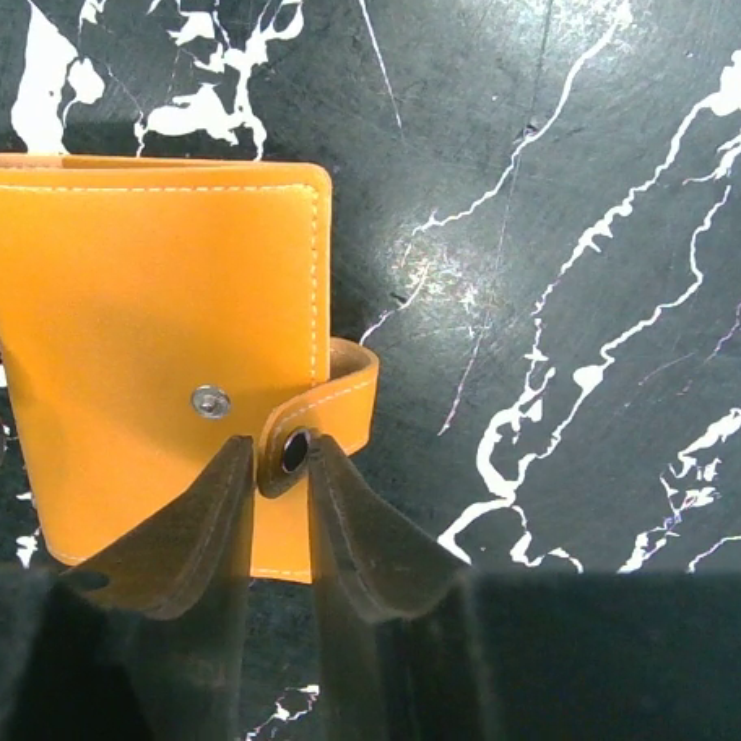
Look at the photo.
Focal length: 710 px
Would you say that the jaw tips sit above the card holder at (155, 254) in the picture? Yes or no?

No.

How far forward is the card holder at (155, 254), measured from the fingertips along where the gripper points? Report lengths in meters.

The card holder at (155, 254) lies ahead of the gripper tips, along the gripper axis, by 0.024 meters.

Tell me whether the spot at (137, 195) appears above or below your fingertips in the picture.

The spot at (137, 195) appears above the fingertips in the picture.

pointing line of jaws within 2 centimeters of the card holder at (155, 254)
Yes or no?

no

